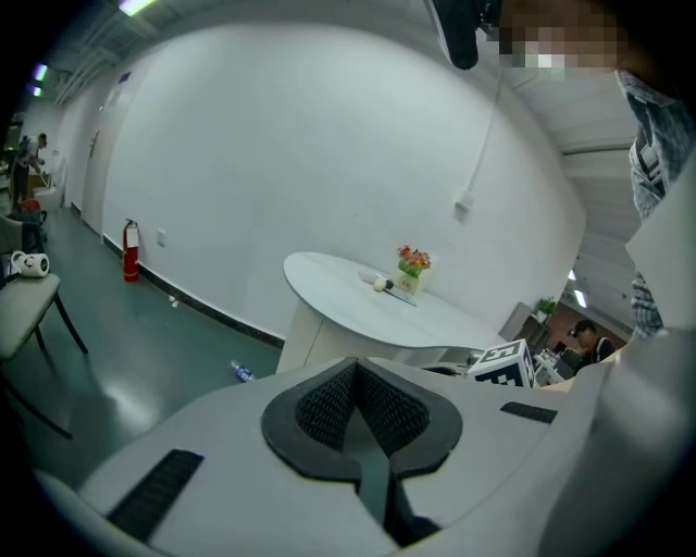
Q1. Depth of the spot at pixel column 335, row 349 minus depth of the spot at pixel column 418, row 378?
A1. Roughly 12.2in

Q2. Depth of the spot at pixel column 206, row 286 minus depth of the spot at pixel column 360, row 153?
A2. Roughly 6.8in

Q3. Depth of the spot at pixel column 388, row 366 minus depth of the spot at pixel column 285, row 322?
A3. Roughly -33.5in

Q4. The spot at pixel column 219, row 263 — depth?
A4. Roughly 32.5in

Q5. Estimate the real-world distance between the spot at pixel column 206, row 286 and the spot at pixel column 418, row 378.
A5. Roughly 49.5in

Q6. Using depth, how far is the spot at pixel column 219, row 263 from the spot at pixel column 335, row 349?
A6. Roughly 35.6in

